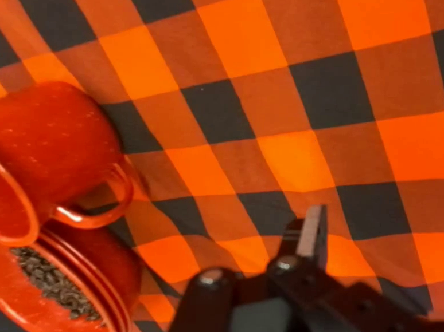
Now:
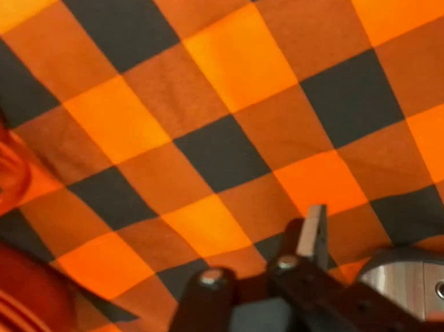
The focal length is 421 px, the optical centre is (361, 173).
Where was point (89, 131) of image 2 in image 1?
[179, 171]
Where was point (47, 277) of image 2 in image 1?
[128, 259]
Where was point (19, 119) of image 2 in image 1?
[133, 150]
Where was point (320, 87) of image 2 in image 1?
[350, 191]
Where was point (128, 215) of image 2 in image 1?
[193, 227]
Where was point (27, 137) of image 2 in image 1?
[136, 162]
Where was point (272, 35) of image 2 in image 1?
[321, 150]
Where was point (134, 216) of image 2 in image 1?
[197, 232]
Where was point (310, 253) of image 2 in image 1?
on the gripper
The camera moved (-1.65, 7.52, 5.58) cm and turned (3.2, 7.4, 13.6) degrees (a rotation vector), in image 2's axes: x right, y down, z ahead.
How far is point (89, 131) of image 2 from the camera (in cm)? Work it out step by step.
Same point in image 1: (179, 171)
Lens distortion: small
With the camera's turn undone = (179, 171) rotated by (-3.2, -7.4, -13.6) degrees = (118, 248)
Parallax in y = 248 − 131 = 117 px
Pixels from centre = 248 − 173 = 75 px
Depth = (focal length × move down − pixels from centre × move ahead) / parallax = (421 × 7.52 − 75 × 5.58) / 117 = (3165.92 − 418.5) / 117 = 2747.42 / 117 = 23.5 cm
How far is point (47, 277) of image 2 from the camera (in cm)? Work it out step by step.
Same point in image 1: (128, 259)
Lens distortion: small
With the camera's turn undone = (128, 259) rotated by (-3.2, -7.4, -13.6) degrees = (80, 357)
Parallax in y = 357 − 277 = 80 px
Pixels from centre = 357 − 173 = 184 px
Depth = (focal length × move down − pixels from centre × move ahead) / parallax = (421 × 7.52 − 184 × 5.58) / 80 = (3165.92 − 1026.72) / 80 = 2139.2 / 80 = 26.7 cm
